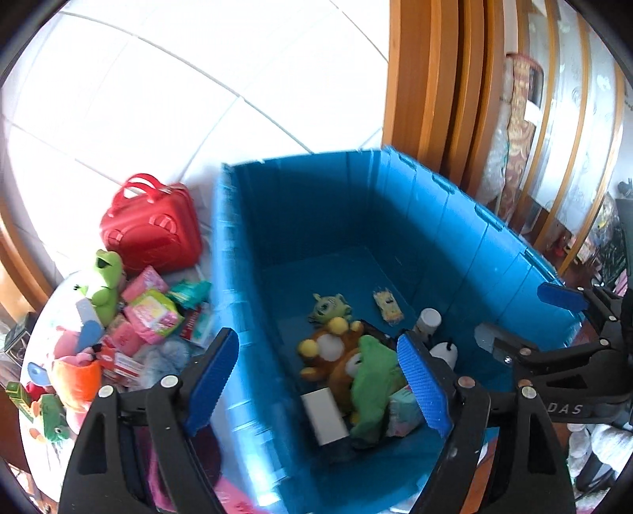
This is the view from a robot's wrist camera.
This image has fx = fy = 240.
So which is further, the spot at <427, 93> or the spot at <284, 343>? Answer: The spot at <427, 93>.
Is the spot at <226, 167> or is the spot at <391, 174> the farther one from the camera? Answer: The spot at <391, 174>.
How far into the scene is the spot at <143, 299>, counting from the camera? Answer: 46.8 centimeters.
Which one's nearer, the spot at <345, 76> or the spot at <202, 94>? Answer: The spot at <202, 94>.
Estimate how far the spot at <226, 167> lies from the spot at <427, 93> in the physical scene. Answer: 64.1 centimeters.
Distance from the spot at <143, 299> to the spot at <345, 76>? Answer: 83.4 centimeters.
